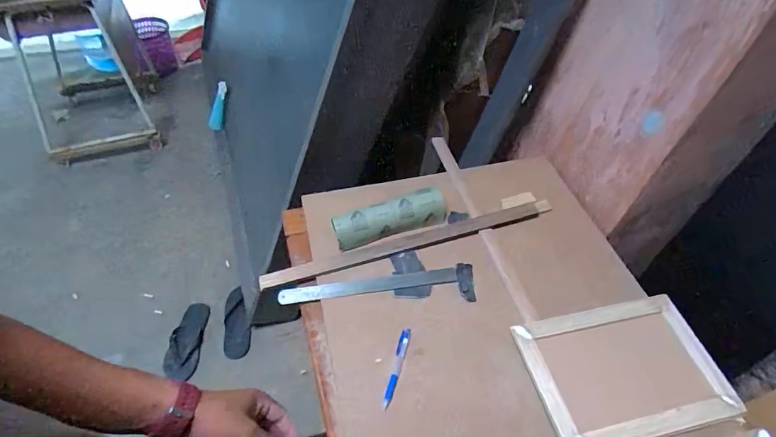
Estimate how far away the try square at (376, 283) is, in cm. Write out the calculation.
Opposite edges: (278, 293), (474, 289)
True span ≈ 36.3 cm
Span in the image = √((474 - 278)² + (293 - 289)²) = 196 px
Focal length ≈ 430 px
Depth = focal length × true span / span in the image = 430 × 36.3 / 196 = 79.6 cm
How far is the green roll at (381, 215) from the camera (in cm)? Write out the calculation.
Opposite edges: (334, 234), (445, 201)
True span ≈ 23.4 cm
Span in the image = √((445 - 334)² + (234 - 201)²) = 116 px
Depth = focal length × true span / span in the image = 430 × 23.4 / 116 = 86.7 cm
